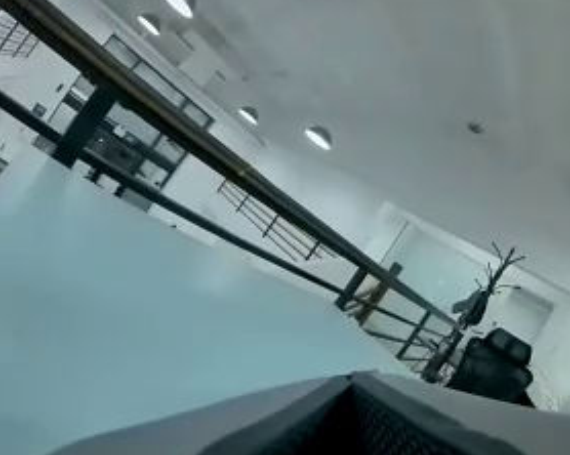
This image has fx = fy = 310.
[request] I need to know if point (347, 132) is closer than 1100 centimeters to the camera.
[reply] Yes
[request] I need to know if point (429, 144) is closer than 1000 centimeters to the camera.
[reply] Yes
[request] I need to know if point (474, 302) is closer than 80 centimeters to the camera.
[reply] No
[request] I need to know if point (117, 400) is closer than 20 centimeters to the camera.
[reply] No
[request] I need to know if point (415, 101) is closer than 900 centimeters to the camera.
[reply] Yes
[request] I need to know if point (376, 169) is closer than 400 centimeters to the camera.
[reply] No
